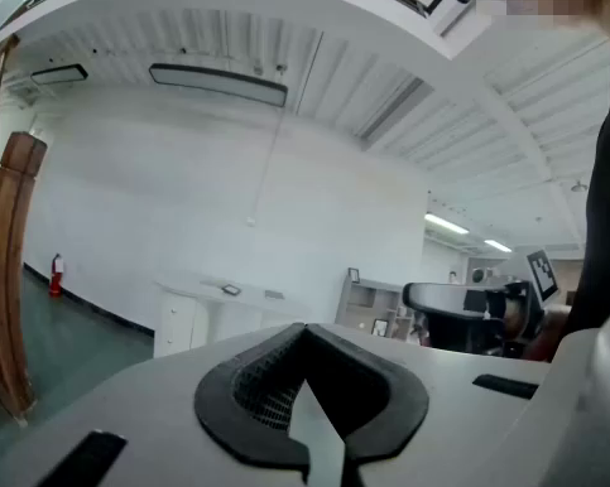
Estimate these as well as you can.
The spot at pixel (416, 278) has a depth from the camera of 205.0cm.
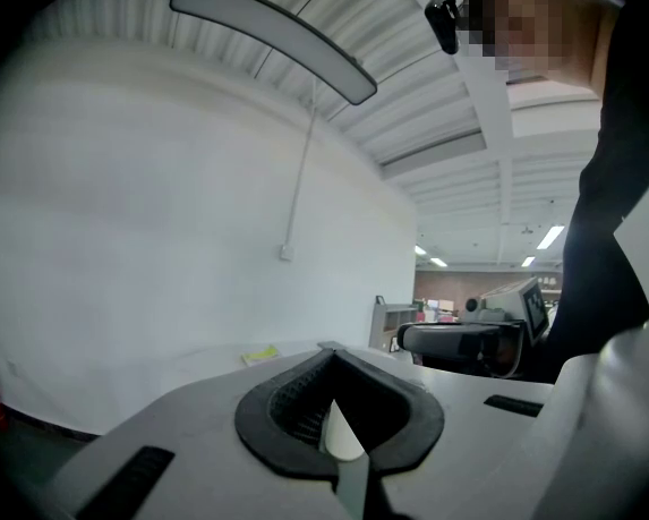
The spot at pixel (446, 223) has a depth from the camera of 278.9cm.
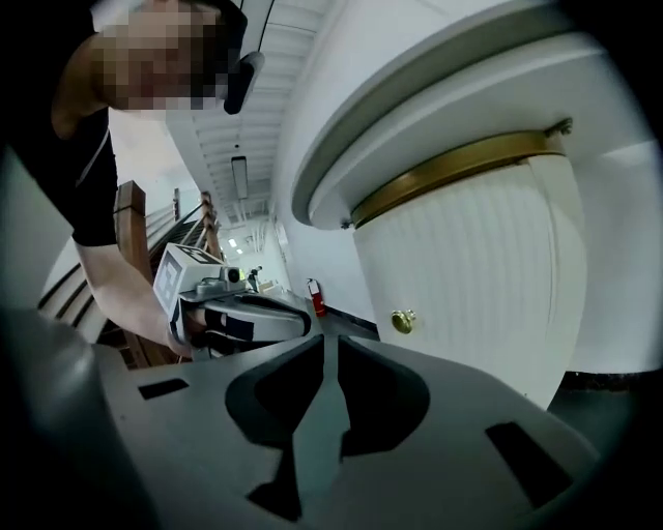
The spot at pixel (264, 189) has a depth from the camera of 301.8cm.
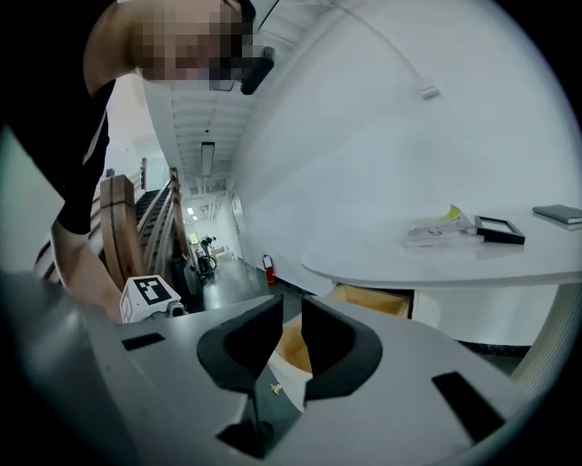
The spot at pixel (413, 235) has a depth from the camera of 31.9cm.
